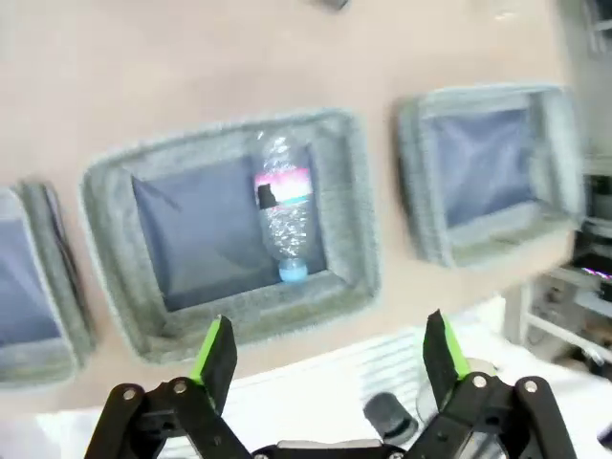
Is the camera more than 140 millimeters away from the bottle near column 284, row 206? Yes
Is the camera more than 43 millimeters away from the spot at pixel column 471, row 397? Yes
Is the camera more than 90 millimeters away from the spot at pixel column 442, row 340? Yes
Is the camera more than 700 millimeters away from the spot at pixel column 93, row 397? No
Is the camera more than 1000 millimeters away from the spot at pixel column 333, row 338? No
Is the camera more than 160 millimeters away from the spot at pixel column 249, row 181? Yes
